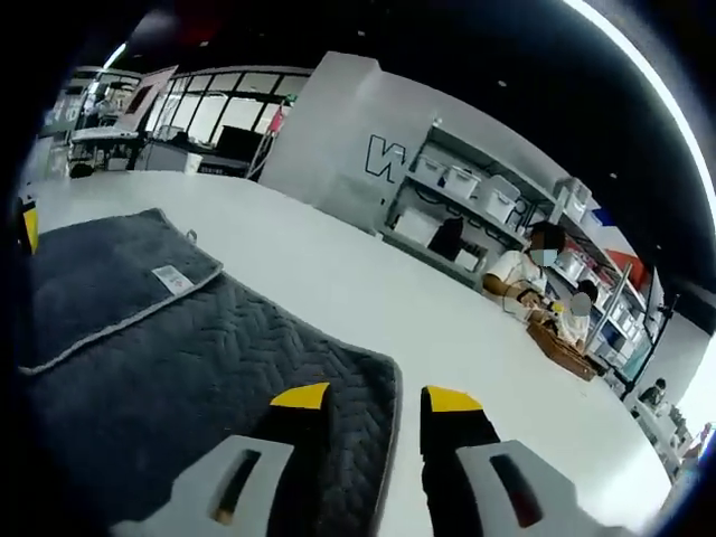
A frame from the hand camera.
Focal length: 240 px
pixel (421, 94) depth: 2171 mm
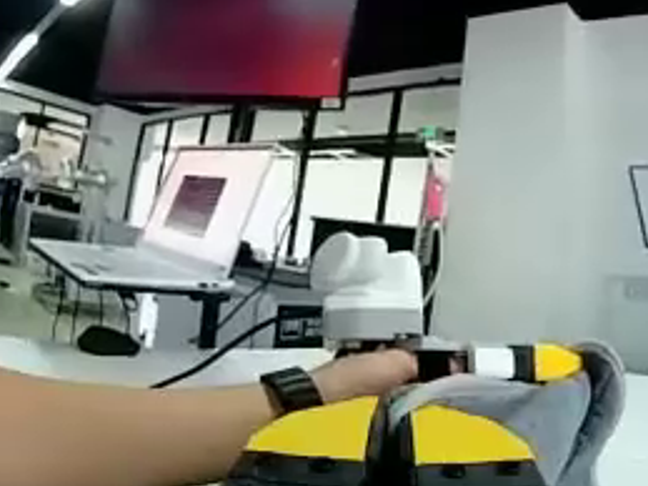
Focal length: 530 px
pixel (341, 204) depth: 4742 mm
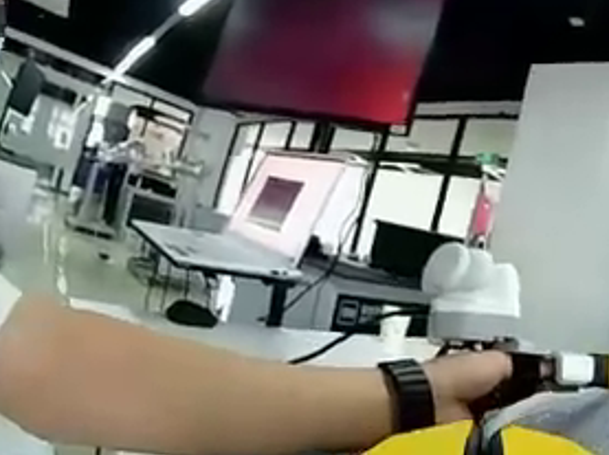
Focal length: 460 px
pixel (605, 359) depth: 287 mm
